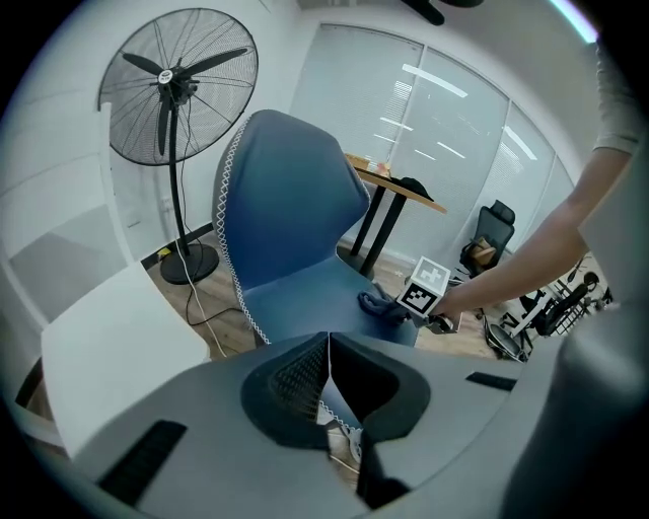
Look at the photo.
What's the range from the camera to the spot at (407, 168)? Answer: 125.4 cm.
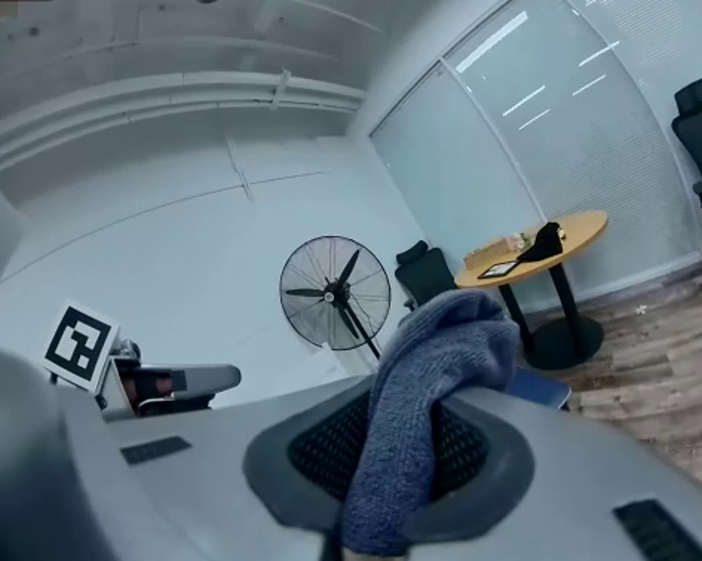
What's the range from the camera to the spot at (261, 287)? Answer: 154.4 cm.
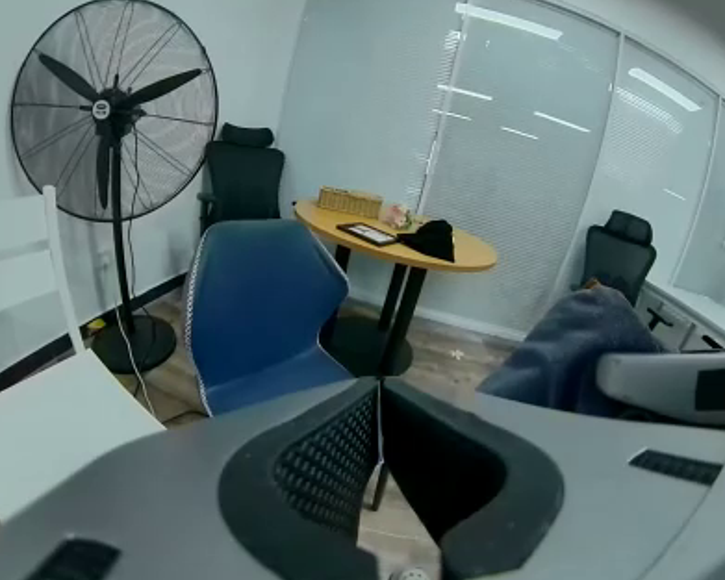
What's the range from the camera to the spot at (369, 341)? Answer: 163.8 cm.
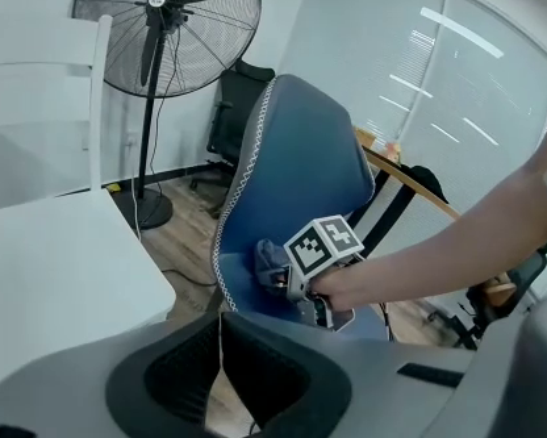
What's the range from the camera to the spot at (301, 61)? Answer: 138.8 cm.
